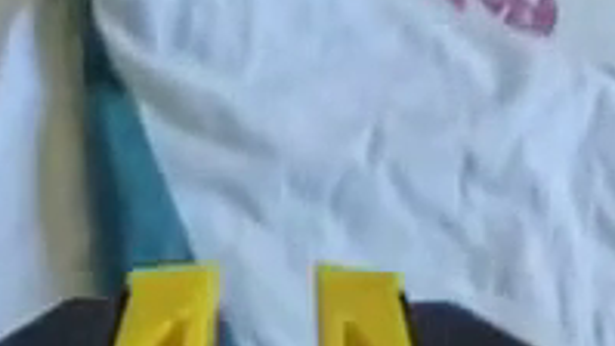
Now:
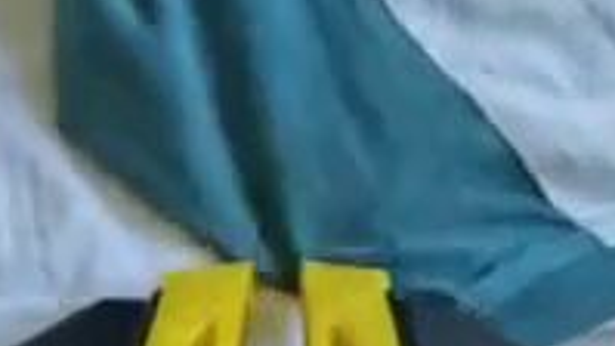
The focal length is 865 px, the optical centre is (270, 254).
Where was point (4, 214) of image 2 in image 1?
out of view
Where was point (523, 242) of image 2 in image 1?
out of view
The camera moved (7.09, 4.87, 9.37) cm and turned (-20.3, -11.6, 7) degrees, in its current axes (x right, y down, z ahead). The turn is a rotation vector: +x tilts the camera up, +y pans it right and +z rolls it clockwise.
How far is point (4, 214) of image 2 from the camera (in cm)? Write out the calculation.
Match in image 1: out of view, so can't triangulate
Depth by eye ≈ 18.7 cm
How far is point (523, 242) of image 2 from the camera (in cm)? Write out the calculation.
Match in image 1: out of view, so can't triangulate
Depth by eye ≈ 21.7 cm
